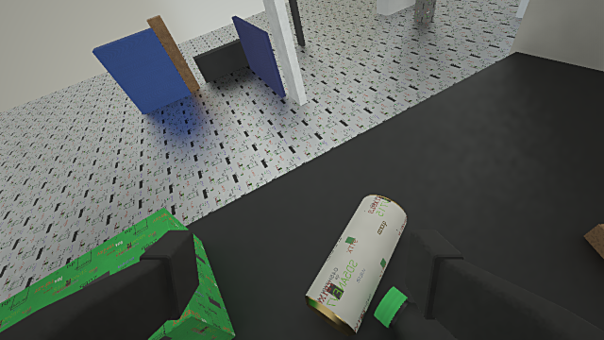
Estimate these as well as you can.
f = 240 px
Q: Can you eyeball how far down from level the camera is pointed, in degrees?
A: 45
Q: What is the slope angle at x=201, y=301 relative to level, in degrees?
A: 90
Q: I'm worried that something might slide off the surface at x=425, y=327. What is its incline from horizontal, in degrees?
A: 36
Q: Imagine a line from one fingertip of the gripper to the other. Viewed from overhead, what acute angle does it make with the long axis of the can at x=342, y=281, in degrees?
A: 55
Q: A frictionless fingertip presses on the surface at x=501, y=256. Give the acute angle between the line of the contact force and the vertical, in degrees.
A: 0
